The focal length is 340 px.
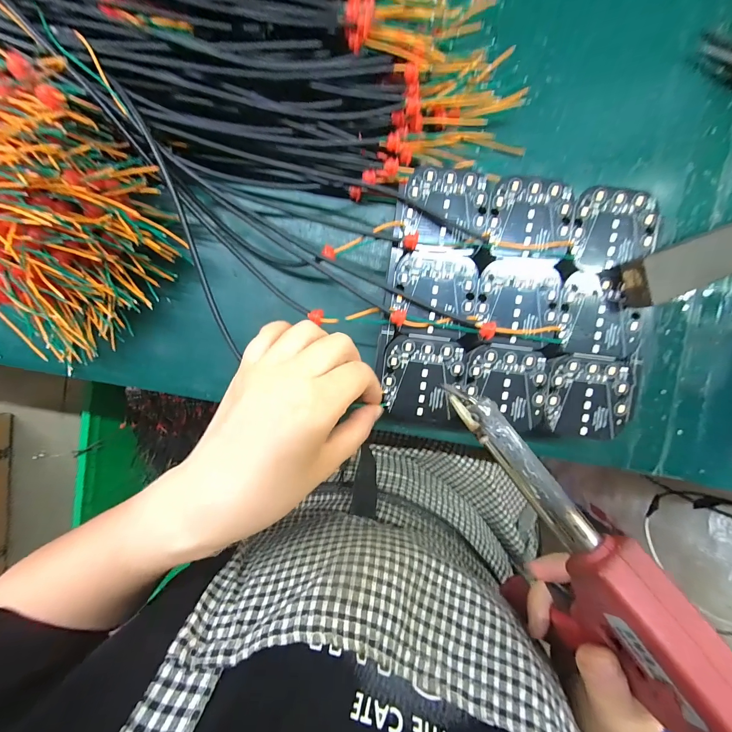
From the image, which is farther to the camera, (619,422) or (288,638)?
(619,422)

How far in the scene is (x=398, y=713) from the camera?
0.541 feet

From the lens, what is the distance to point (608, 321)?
219 mm

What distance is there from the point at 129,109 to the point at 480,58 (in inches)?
8.84

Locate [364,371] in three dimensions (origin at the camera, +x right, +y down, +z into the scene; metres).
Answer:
(-0.001, 0.003, 0.187)

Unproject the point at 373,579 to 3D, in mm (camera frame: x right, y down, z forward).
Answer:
(4, 114, 180)

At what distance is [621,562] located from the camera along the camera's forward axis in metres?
0.15

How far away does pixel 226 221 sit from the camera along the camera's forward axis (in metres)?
0.24

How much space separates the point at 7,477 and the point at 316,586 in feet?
4.18

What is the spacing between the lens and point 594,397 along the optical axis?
0.22 m

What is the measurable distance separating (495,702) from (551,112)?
36.4cm

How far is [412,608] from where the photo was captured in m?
0.18

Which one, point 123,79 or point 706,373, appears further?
point 706,373

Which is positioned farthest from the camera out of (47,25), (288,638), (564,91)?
(564,91)

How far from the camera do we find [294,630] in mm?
151

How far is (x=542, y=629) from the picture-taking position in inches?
7.99

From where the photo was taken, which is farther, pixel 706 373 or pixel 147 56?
pixel 706 373

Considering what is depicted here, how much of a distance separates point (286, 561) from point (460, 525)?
0.20 m

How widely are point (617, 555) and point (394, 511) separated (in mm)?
178

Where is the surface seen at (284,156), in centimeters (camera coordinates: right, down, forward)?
(-5.6, -14.5, 23.4)

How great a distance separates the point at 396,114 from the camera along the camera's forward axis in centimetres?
22.7

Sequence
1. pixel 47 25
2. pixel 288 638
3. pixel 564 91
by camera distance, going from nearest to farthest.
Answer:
pixel 288 638
pixel 47 25
pixel 564 91

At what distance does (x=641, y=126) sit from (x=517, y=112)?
9.0cm
